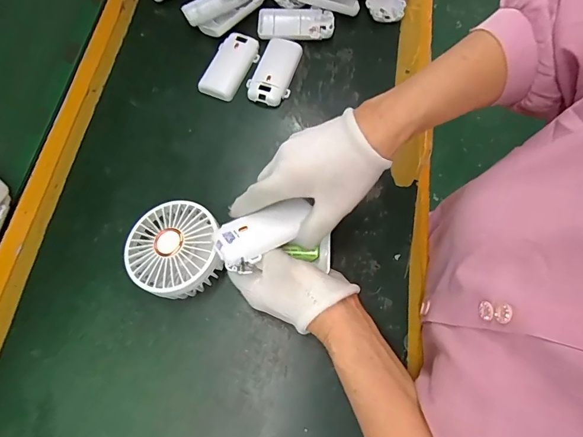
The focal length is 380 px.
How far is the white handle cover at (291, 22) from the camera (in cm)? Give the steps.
Endpoints: (257, 24), (334, 25)
Real size ≈ 9.9 cm
Size in the image = sqrt((334 - 257)^2 + (25 - 24)^2) = 77 px
Distance from the camera = focal length * real size / size in the image = 380 * 9.9 / 77 = 48.9 cm
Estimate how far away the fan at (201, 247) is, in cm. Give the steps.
Endpoints: (124, 250), (330, 246)
Real size ≈ 18.6 cm
Size in the image = sqrt((330 - 124)^2 + (250 - 246)^2) = 206 px
Distance from the camera = focal length * real size / size in the image = 380 * 18.6 / 206 = 34.3 cm
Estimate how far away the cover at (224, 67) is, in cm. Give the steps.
Endpoints: (248, 36), (213, 97)
Real size ≈ 8.6 cm
Size in the image = sqrt((248 - 213)^2 + (97 - 36)^2) = 70 px
Distance from the camera = focal length * real size / size in the image = 380 * 8.6 / 70 = 46.7 cm
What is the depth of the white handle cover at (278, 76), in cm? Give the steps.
Endpoints: (284, 39), (264, 104)
Real size ≈ 8.3 cm
Size in the image = sqrt((284 - 264)^2 + (104 - 39)^2) = 68 px
Distance from the camera = focal length * real size / size in the image = 380 * 8.3 / 68 = 46.4 cm
